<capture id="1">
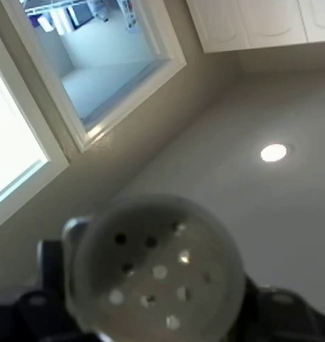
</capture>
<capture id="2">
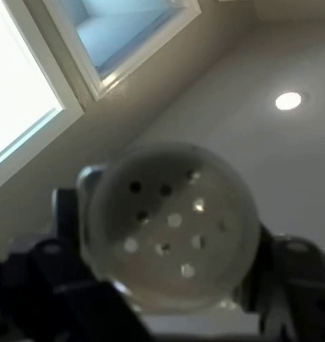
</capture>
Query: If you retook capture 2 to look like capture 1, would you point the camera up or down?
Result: Up
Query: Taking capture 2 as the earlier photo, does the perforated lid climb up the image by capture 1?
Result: No
